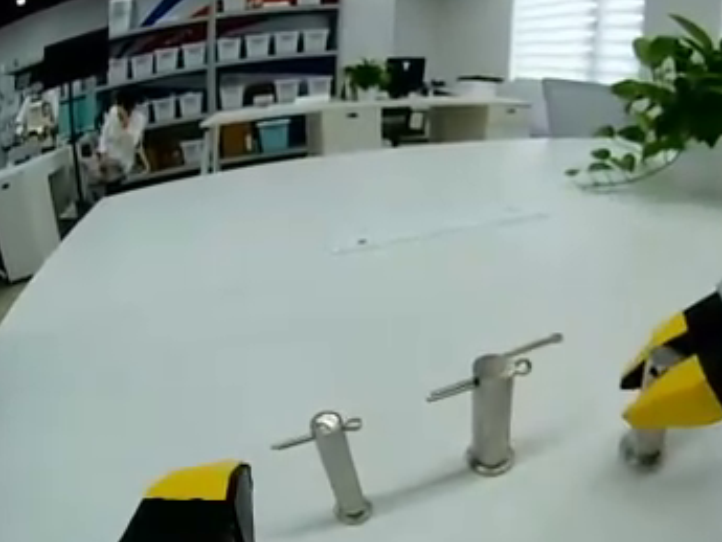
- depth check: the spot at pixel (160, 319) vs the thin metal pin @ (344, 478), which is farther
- the spot at pixel (160, 319)
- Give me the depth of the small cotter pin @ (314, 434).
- approximately 170 millimetres
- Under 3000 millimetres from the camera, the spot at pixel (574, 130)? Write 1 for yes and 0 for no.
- 1
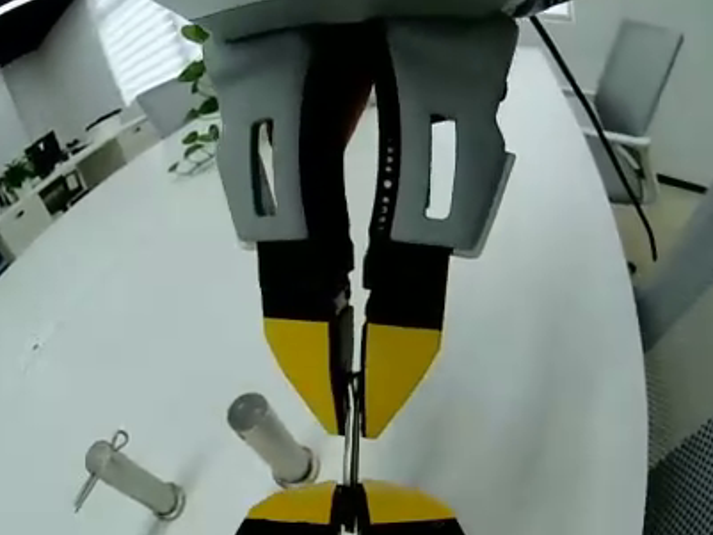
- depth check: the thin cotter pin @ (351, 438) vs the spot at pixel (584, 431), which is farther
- the spot at pixel (584, 431)
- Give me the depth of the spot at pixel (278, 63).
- approximately 89 millimetres
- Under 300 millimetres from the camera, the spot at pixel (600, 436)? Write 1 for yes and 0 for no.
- 1
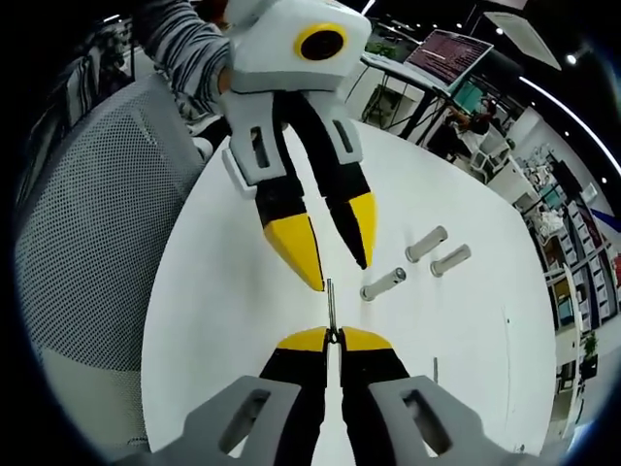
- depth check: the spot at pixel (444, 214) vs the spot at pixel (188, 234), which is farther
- the spot at pixel (444, 214)
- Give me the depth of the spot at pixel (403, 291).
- approximately 237 millimetres
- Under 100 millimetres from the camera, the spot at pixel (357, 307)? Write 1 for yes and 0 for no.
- 0
